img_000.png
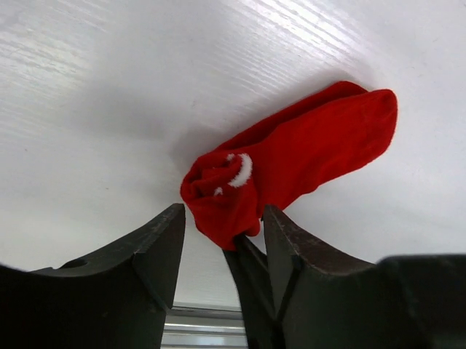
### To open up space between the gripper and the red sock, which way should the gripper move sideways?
left

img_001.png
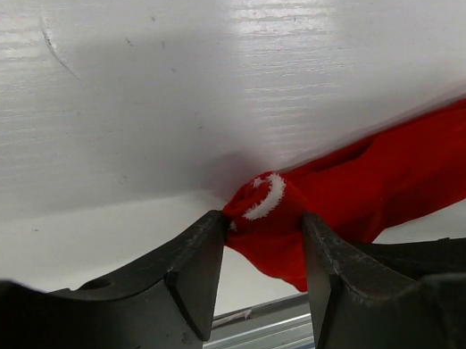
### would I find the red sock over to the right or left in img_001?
right

